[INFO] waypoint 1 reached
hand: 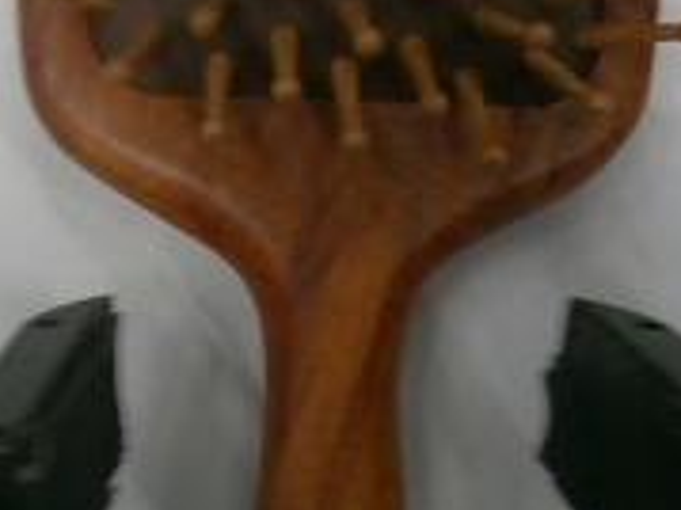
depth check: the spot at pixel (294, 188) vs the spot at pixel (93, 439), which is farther The spot at pixel (294, 188) is the farther one.
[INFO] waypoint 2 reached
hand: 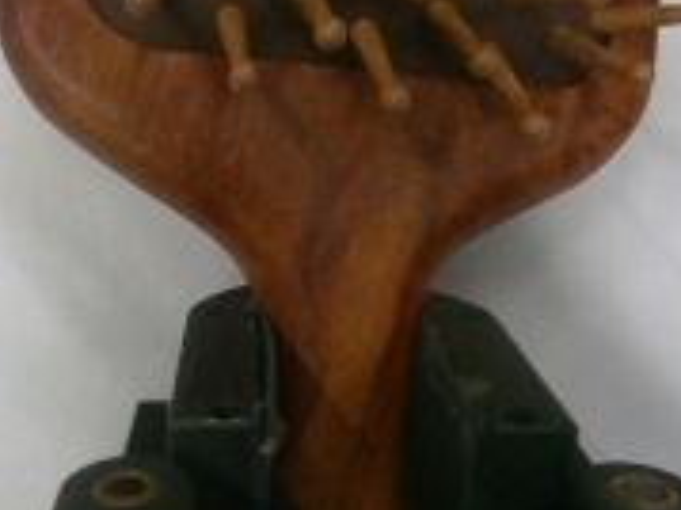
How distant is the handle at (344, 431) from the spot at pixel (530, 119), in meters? It comes to 0.036 m.
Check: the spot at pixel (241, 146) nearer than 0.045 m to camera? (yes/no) no
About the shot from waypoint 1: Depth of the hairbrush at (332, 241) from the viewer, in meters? I'd say 0.104 m.
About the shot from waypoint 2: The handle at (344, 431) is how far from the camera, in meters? The depth is 0.083 m.
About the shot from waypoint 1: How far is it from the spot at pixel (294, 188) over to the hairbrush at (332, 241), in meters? Looks like 0.008 m.
